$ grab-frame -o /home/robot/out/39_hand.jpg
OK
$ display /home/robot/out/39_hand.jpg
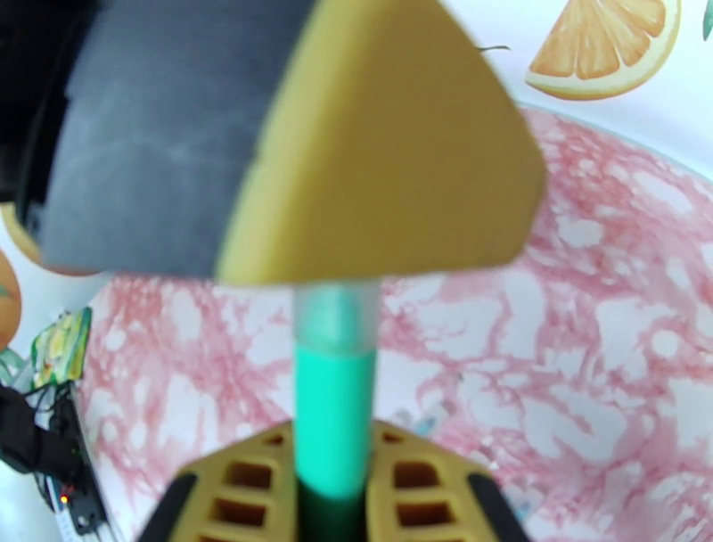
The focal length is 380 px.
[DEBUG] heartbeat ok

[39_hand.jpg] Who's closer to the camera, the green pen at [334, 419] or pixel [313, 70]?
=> pixel [313, 70]
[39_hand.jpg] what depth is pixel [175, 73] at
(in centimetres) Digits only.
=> 2.8
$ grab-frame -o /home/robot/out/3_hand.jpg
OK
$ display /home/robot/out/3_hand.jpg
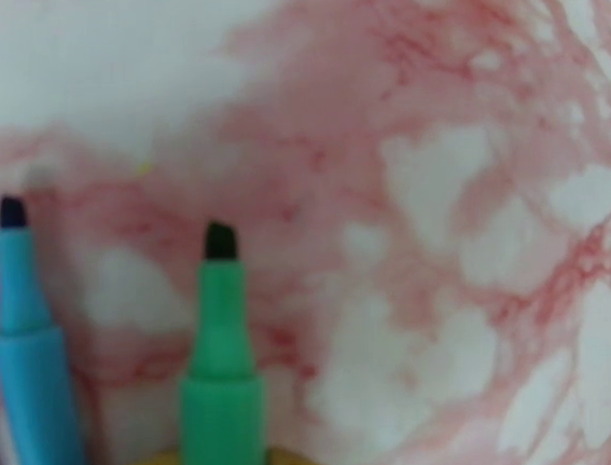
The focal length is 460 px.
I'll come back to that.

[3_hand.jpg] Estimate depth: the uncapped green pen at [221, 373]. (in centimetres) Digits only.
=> 6.8
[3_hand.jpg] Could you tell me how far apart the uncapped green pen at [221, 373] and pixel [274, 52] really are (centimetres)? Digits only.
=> 6.8
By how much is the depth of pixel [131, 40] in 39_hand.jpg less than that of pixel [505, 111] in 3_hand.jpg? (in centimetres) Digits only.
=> 8.9
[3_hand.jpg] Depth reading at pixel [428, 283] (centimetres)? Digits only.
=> 10.8
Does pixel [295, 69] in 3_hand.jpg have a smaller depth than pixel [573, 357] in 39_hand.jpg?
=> Yes.
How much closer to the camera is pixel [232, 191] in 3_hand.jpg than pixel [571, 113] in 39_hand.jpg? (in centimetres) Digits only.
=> 29.2
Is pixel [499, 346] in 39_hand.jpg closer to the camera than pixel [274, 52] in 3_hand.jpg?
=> No.
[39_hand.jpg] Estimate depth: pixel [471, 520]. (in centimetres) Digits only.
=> 4.5
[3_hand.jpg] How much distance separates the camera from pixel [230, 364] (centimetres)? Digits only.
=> 6.8
